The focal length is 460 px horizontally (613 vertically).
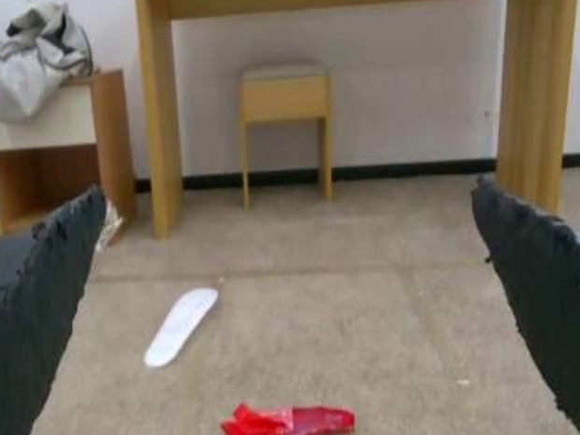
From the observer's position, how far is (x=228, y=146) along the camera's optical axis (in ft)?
6.49

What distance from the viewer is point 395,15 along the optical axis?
1.89m

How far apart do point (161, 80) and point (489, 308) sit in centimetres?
117.2

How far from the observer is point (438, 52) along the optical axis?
6.306 ft

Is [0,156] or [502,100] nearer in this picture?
[0,156]

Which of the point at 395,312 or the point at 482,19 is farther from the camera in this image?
the point at 482,19

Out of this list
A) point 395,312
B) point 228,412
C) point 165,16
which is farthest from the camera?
point 165,16

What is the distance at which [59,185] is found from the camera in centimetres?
175.3

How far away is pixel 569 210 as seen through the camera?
64.04 inches

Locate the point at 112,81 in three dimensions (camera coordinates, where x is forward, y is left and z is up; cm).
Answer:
(159.7, 64.9, 37.2)

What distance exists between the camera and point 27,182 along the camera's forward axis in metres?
1.64

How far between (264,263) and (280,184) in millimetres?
651

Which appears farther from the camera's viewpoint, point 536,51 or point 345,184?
point 345,184

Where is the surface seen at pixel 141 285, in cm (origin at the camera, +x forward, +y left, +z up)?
(128.8, 43.3, -14.8)

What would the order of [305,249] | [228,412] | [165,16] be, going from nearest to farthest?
[228,412]
[305,249]
[165,16]

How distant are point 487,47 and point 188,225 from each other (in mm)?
1333

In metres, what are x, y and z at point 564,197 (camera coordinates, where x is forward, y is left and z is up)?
(1.723, -0.992, 0.055)

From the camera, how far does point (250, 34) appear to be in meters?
1.89

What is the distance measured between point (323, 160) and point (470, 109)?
674mm

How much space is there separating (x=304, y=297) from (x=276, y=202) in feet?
2.14

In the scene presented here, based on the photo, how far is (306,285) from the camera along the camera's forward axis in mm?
1252

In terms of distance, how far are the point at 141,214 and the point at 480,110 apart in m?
1.44

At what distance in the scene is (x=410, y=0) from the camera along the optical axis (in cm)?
179.1
